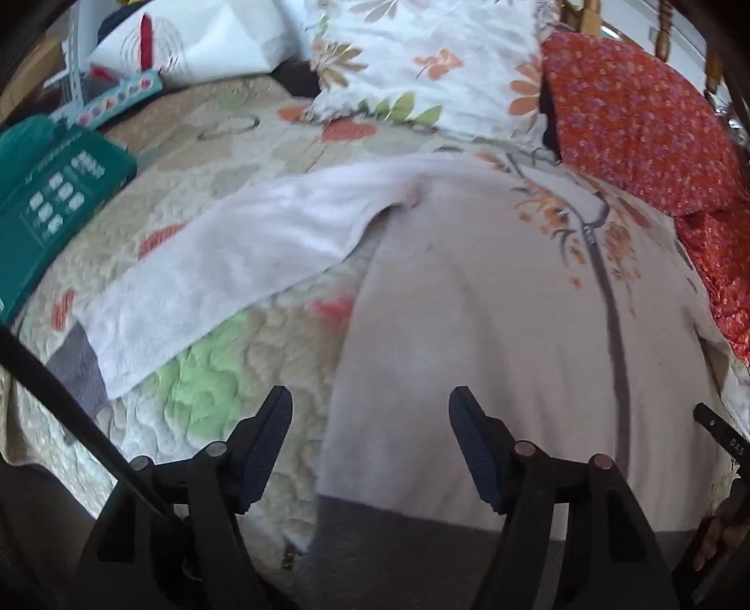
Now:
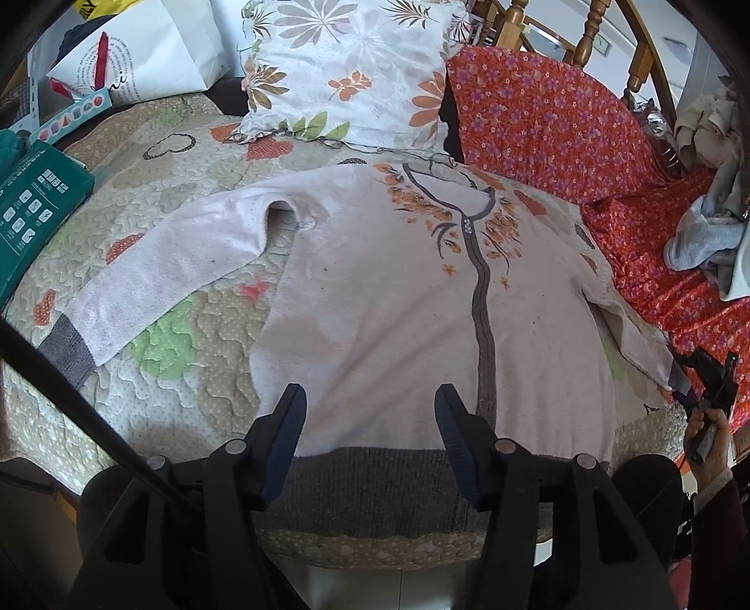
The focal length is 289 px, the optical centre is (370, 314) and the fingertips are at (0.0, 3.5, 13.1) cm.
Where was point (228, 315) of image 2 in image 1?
[295, 348]
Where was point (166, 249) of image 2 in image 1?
[212, 245]
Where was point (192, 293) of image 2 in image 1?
[244, 308]
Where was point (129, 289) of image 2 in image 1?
[157, 297]
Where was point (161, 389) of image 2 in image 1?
[192, 447]
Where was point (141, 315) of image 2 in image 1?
[169, 336]
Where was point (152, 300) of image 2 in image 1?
[186, 315]
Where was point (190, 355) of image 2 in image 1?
[234, 406]
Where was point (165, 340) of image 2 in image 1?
[199, 378]
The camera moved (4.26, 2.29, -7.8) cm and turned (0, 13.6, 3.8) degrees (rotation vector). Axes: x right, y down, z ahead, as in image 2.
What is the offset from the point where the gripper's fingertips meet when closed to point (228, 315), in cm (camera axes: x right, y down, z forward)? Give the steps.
Same point in image 1: (295, 348)
Lens distortion: small
Corrected for the turn = (295, 348) rotated by (0, -13.6, -3.8) degrees = (218, 359)
Shift in y = 359 - 315 = 44 px
Pixels from centre = 359 - 314 = 45 px
Depth = (focal length * move down - pixels from centre * move ahead) / shift = (289 * 2.29 - 45 * (-7.8)) / 44 = (661.81 - (-351)) / 44 = 1012.81 / 44 = 23.0 cm
Right of the camera: about -12.5 cm
Down from the camera: about 0.1 cm
Offset = (right, down, depth) - fingertips = (-12.5, 0.1, 23.0) - (0.0, 3.5, 13.1) = (-12.5, -3.4, 9.9) cm
Would the fingertips close on that exact spot? no
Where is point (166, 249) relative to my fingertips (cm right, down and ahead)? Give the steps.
Same point in image 1: (212, 245)
Lens distortion: too large to triangulate
Depth: about 24.7 cm
Right of the camera: about -22.0 cm
Down from the camera: about -6.9 cm
Offset = (right, down, depth) - fingertips = (-22.0, -6.9, 24.7) - (0.0, 3.5, 13.1) = (-22.0, -10.4, 11.6) cm
Would the fingertips close on that exact spot? no
